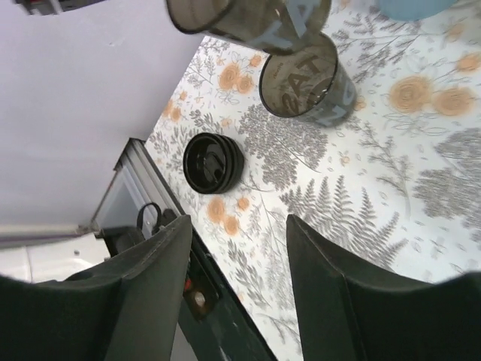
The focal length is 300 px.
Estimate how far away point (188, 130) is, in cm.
54.3
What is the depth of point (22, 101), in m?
0.488
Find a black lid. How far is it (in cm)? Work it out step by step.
Location: (213, 165)
Opposite edges: (213, 134), (213, 192)
Size in pixels = 192 - 134 = 58 px
Actual size ≈ 8.3 cm
Depth = focal length · actual size / size in pixels = 300 · 8.3 / 58 = 42.9 cm
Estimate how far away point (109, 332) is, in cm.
6.0
